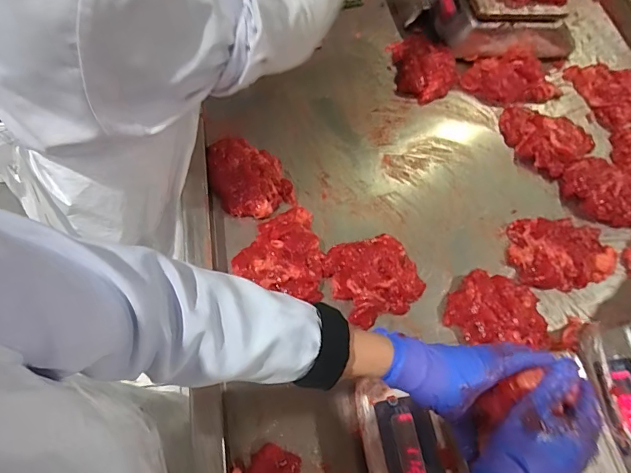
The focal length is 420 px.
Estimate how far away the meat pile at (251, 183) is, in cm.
70.2
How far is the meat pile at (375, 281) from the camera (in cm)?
64.6
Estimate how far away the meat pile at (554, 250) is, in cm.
70.0
